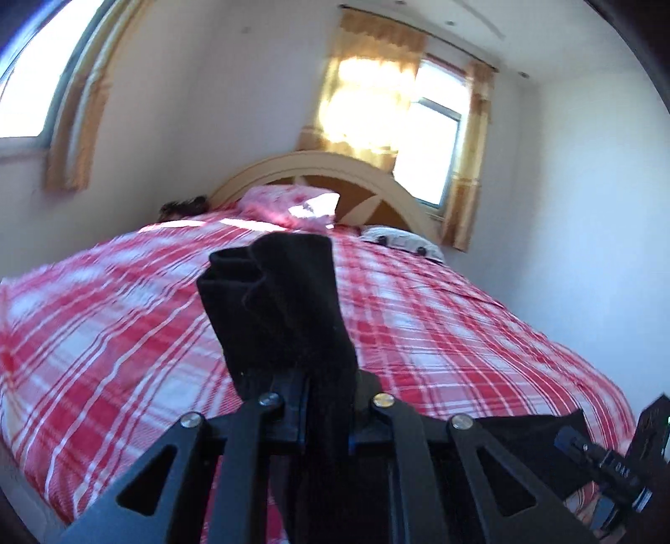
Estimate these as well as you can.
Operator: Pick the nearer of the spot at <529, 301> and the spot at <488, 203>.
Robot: The spot at <529, 301>.
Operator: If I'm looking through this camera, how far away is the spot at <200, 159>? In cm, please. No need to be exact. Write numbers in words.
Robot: One hundred sixty-six centimetres.
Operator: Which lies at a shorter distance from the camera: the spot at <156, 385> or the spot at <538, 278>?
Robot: The spot at <156, 385>.
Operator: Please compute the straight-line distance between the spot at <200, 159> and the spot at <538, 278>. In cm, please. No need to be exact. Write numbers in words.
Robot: Two hundred eighty-three centimetres.
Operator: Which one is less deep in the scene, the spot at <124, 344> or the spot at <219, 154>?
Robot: The spot at <124, 344>.
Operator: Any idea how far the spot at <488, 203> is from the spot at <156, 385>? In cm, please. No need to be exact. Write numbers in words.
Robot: Two hundred forty-one centimetres.
